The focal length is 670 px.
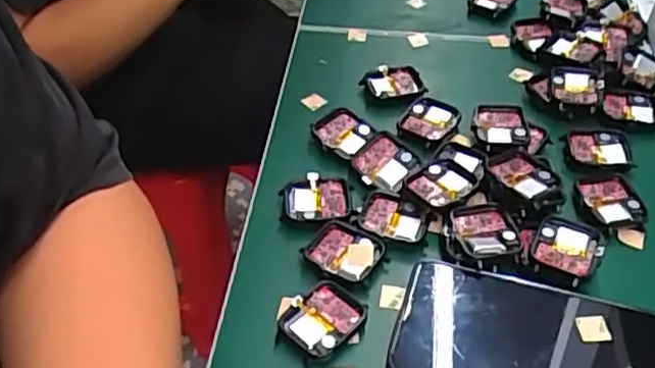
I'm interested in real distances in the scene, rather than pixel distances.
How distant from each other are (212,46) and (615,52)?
402mm

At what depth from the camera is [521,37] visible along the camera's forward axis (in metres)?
0.56

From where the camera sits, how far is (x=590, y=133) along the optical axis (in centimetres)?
47.0

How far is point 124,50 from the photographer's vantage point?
2.520ft

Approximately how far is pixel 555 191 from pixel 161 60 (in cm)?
49.6

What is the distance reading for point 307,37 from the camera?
1.910 feet

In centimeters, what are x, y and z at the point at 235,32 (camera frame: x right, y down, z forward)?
(-10.1, -16.7, 72.9)

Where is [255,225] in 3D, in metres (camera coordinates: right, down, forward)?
(-0.047, 0.027, 0.434)

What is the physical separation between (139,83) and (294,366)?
0.52 metres

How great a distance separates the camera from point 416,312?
0.37 metres

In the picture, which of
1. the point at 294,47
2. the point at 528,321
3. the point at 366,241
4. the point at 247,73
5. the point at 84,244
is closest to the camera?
the point at 84,244

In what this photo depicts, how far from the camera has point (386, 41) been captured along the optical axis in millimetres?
564

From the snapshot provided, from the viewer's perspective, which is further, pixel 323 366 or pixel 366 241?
pixel 366 241

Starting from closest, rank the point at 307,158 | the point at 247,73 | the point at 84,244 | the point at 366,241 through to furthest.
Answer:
the point at 84,244, the point at 366,241, the point at 307,158, the point at 247,73

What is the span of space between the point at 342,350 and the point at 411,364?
0.04 meters

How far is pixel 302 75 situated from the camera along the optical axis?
1.769ft

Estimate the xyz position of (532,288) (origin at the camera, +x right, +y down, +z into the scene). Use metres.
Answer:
(0.116, 0.060, 0.379)

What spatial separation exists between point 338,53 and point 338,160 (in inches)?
5.30

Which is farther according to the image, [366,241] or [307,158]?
[307,158]

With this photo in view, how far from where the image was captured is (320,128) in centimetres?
47.5

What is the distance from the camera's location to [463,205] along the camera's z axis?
16.36 inches

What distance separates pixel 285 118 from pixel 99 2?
0.955 ft

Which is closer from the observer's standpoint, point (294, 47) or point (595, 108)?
point (595, 108)
